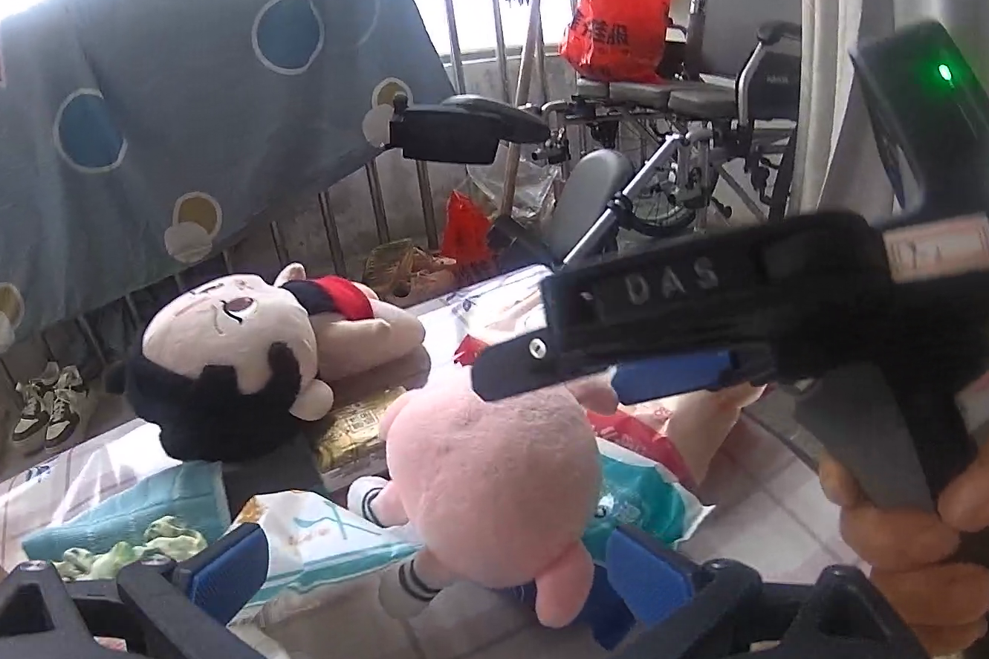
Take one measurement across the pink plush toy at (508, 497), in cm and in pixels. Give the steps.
True size ≈ 9.0 cm
Endpoints: (385, 487), (597, 505)
Size in pixels = √((597 - 385)² + (505 - 487)²) = 213 px
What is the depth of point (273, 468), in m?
0.335
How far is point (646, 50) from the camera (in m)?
0.994
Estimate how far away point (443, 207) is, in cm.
161.0
